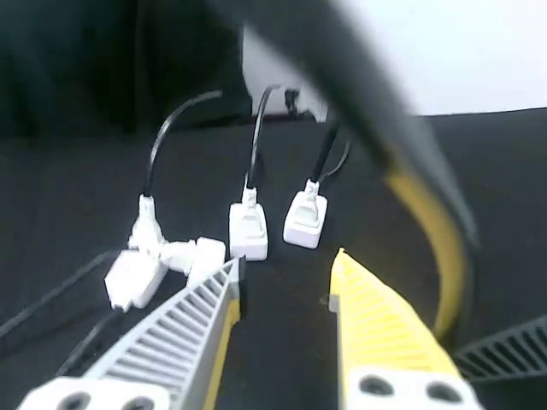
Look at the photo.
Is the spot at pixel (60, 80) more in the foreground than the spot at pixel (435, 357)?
Nope
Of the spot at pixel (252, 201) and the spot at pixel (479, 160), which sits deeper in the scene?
Comparing the spot at pixel (252, 201) with the spot at pixel (479, 160), the object at greater depth is the spot at pixel (479, 160).
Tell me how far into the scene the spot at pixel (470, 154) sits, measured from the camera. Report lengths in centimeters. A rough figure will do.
Judging by eye, the spot at pixel (470, 154) is 46 centimetres from the camera.
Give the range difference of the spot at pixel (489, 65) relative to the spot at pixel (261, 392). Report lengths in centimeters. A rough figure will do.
Along the optical axis, the spot at pixel (489, 65) is offset behind the spot at pixel (261, 392) by 50 centimetres.
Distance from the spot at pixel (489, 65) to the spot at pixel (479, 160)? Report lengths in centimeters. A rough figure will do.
Taking depth into account, the spot at pixel (479, 160) and the spot at pixel (489, 65) are 39 centimetres apart.
